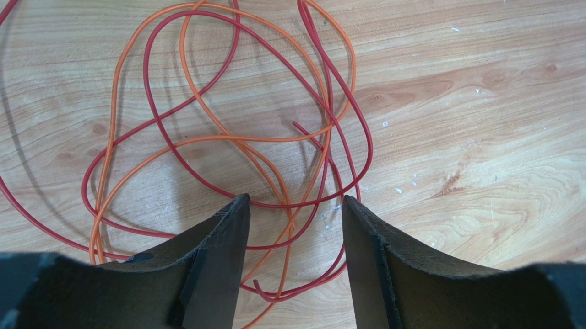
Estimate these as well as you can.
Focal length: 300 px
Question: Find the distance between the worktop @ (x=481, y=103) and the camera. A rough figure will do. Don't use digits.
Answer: Nineteen centimetres

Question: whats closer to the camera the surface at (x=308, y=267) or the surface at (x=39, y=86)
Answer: The surface at (x=39, y=86)

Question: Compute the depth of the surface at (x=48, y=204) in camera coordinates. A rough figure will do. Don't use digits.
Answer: Thirteen centimetres

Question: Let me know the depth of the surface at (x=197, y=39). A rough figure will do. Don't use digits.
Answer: Fourteen centimetres

